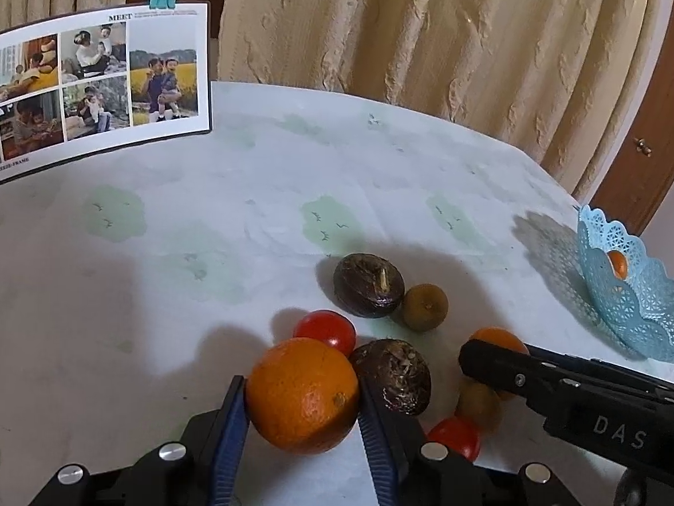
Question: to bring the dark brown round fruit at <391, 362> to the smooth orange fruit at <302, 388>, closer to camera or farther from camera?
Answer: Closer

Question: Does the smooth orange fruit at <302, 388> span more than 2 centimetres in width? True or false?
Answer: True

